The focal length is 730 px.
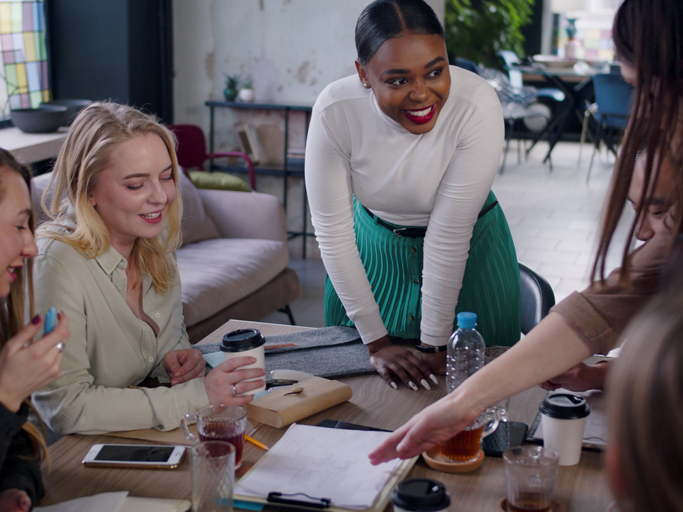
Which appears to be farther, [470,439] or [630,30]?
[470,439]

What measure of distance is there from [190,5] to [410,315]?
3.77 m

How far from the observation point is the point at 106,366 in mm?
1471

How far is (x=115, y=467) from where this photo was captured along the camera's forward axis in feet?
3.81

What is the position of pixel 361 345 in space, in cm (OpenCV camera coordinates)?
(5, 21, 173)

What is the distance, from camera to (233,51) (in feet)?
16.0

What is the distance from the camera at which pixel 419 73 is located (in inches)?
59.8

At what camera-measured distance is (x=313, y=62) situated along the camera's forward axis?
473 cm

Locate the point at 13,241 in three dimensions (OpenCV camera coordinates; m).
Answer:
(-0.50, -0.02, 1.12)

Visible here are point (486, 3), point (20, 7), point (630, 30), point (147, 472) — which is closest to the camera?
point (630, 30)

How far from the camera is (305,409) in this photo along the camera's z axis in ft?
4.34

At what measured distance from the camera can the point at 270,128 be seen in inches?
196

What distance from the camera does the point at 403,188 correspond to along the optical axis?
169 cm

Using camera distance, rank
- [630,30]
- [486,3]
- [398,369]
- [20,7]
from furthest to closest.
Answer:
[486,3], [20,7], [398,369], [630,30]

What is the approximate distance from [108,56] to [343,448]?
3893 mm

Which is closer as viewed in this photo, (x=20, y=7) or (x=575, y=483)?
(x=575, y=483)

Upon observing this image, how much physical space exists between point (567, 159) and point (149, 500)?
837 cm

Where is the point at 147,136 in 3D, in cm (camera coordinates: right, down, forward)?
(-42, -26, 156)

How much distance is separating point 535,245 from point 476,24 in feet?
14.8

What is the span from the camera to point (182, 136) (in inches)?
178

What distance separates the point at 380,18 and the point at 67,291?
85 centimetres

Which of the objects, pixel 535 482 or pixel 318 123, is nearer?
pixel 535 482

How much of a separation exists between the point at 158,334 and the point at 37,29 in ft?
11.6
